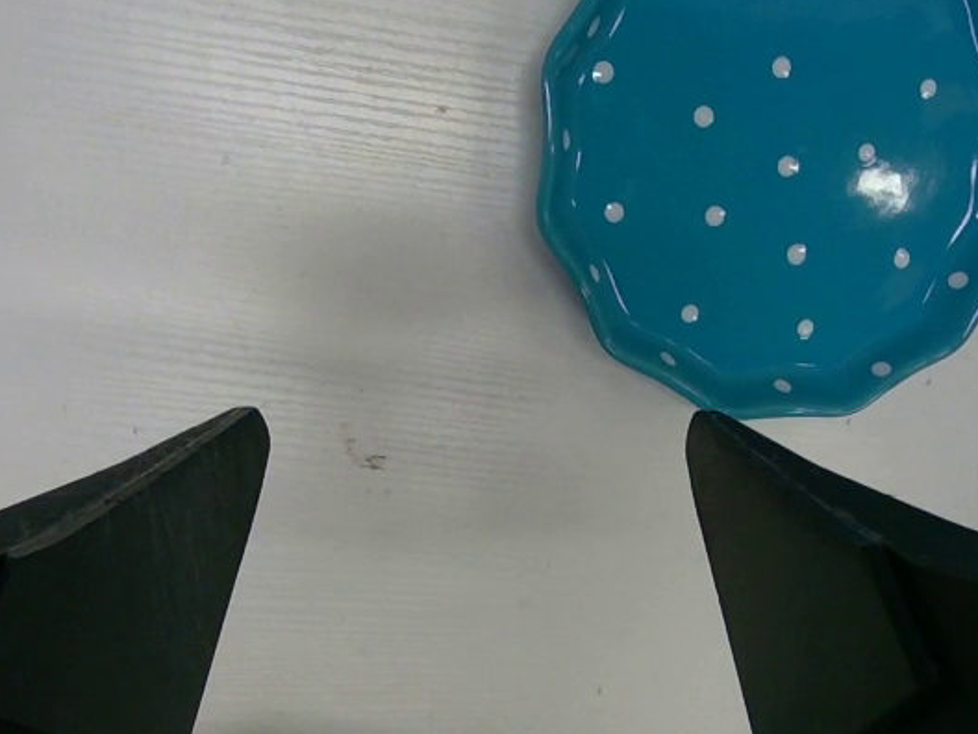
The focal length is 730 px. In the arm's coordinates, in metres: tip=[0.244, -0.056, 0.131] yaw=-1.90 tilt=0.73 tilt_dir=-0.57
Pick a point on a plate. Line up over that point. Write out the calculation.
Plate: at (804, 88)
Going straight down, the gripper lands at: (424, 331)
Error right in the image: about 0.136 m
Error up in the image: about 0.087 m
Image right, in the arm's axes = (cos(yaw), sin(yaw)) = (cos(-1.90), sin(-1.90)) = (-0.323, -0.946)
Image up, in the arm's axes = (-sin(yaw), cos(yaw)) = (0.946, -0.323)
Move = error right * image right + error up * image up = 0.136 * (-0.323, -0.946) + 0.087 * (0.946, -0.323) = (0.038, -0.157) m
New position = tip + move = (0.244, -0.056) + (0.038, -0.157) = (0.282, -0.213) m
Length of the move = sqrt(0.038^2 + (-0.157)^2) = 0.162 m
Lined up to begin with (within 0.02 m)? 0.162 >= 0.02, so no
